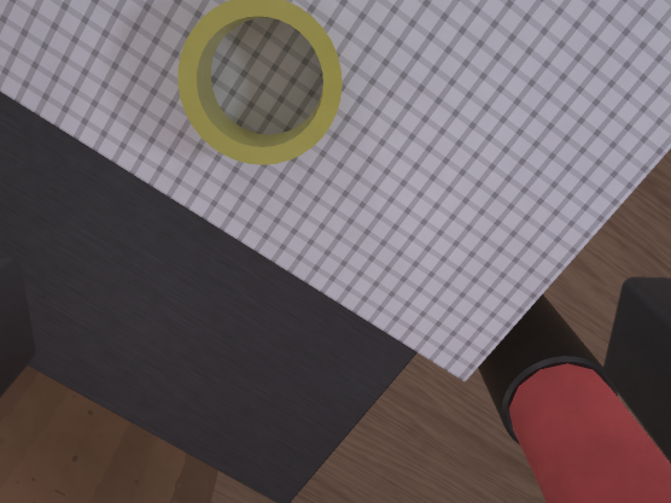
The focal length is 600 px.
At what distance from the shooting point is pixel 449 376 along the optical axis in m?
1.37

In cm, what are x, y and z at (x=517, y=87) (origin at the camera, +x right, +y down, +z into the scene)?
(12.2, -11.1, 40.8)

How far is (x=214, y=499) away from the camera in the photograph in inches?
58.46

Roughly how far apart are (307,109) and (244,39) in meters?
0.06

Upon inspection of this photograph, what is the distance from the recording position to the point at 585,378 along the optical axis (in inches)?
17.49

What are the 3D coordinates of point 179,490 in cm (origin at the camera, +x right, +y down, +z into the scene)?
(-19.8, 30.3, 76.4)

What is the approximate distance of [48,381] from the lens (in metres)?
0.78

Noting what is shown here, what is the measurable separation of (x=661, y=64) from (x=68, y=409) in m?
0.73

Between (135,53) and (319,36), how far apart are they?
5.20 inches

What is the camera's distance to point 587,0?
1.280 feet

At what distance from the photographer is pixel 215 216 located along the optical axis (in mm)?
436

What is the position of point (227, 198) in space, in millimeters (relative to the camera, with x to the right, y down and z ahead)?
(-78, -38, 432)

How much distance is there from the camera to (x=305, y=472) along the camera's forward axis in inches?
20.32

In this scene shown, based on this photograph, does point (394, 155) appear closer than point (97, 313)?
Yes

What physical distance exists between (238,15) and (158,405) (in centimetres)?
31.4

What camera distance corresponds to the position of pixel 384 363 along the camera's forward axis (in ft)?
1.58

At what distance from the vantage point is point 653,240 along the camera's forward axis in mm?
1267

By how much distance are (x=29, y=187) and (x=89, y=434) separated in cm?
43.1

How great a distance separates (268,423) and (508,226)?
249 millimetres
